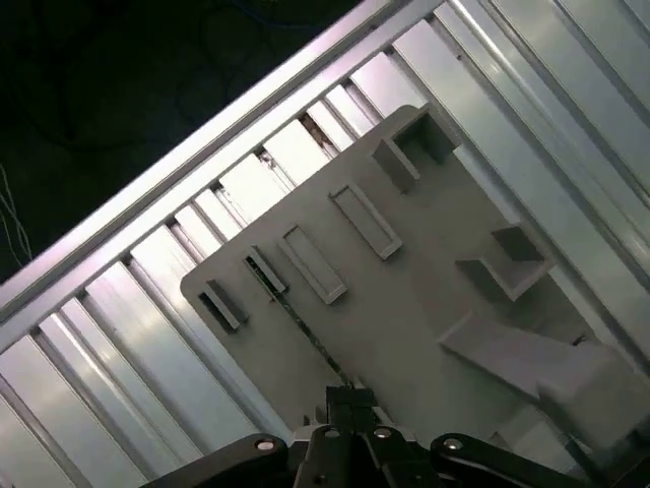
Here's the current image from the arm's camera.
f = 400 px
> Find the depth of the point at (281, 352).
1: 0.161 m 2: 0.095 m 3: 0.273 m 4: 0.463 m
3
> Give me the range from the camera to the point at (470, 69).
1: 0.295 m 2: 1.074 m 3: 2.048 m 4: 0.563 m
1
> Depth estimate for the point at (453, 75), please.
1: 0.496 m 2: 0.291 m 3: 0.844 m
2
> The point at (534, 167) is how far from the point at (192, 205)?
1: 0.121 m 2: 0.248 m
2
